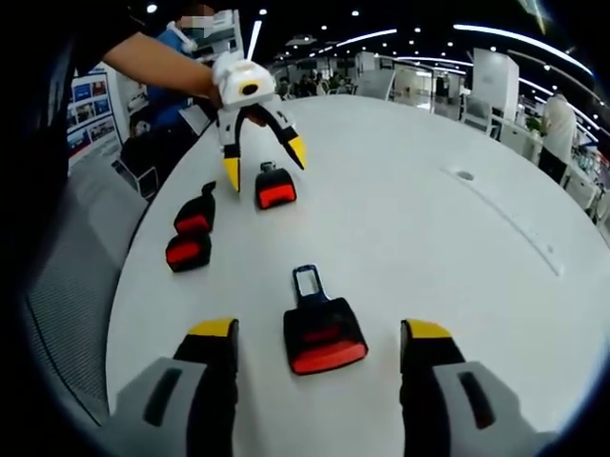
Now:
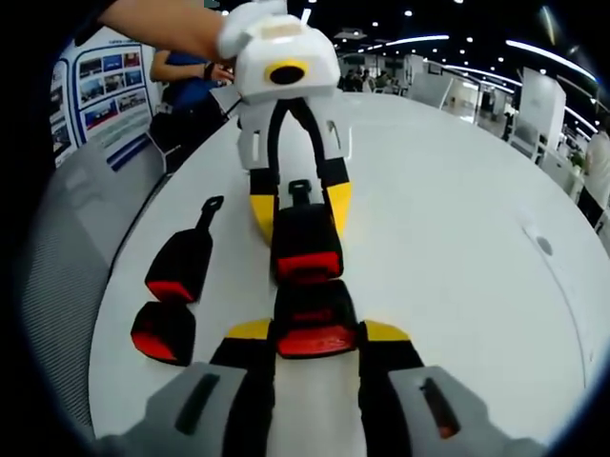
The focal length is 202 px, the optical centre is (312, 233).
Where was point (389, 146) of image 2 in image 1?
[332, 133]
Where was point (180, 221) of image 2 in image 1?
[186, 201]
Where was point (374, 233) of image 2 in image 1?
[318, 180]
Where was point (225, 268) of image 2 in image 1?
[227, 213]
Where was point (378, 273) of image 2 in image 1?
[322, 196]
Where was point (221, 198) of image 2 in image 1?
[214, 182]
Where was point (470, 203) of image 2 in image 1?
[392, 156]
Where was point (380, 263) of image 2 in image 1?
[323, 191]
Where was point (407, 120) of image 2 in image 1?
[351, 113]
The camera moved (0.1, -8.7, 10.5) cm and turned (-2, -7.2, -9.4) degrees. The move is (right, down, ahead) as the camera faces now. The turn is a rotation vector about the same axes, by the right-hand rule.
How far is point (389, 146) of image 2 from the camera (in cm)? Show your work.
Match in image 1: (332, 133)
Lens distortion: too large to triangulate
Estimated depth ≈ 35.2 cm
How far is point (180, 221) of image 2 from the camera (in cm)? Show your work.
Match in image 1: (186, 201)
Lens distortion: too large to triangulate
Estimated depth ≈ 22.9 cm
